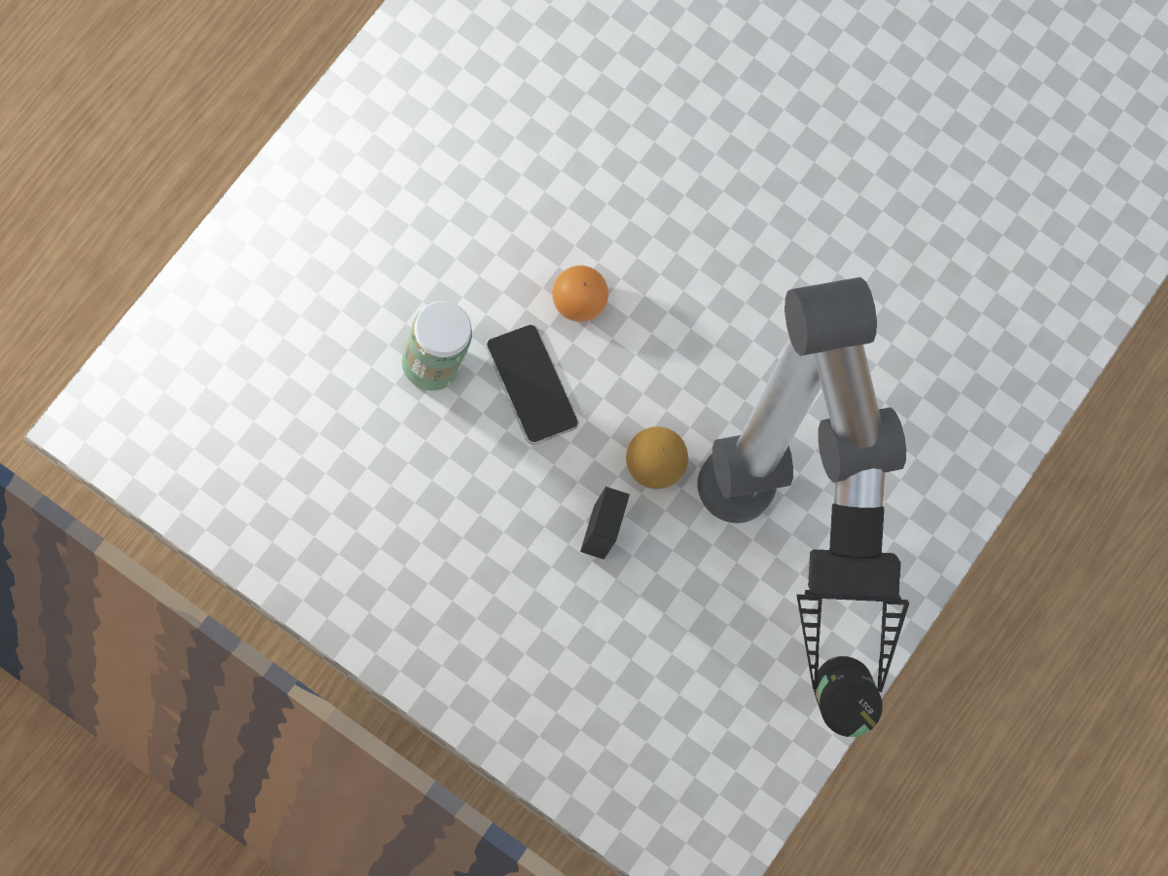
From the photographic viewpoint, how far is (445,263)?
381.5 cm

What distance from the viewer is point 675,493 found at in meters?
3.774

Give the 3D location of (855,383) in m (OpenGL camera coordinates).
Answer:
(0.306, 0.061, -3.313)

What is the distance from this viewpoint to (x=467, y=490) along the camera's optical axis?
12.239ft

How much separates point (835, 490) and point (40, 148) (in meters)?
1.646

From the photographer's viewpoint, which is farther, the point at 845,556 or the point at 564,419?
the point at 564,419

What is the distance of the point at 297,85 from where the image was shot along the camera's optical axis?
15.129ft

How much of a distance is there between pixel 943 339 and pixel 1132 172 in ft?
1.236

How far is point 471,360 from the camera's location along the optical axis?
3.782 m

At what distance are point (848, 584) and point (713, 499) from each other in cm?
36.5

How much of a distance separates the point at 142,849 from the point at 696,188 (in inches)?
49.51

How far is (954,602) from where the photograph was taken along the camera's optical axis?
14.884 ft

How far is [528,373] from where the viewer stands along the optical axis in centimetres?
378.0

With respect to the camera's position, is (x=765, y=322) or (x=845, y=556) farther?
(x=765, y=322)

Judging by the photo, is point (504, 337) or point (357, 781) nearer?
point (357, 781)

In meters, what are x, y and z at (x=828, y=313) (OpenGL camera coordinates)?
(0.270, 0.137, -3.229)

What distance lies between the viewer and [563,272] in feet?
12.426

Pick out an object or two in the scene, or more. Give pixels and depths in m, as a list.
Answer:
- jar [848, 696]: 3.392 m
- phone [531, 383]: 3.777 m
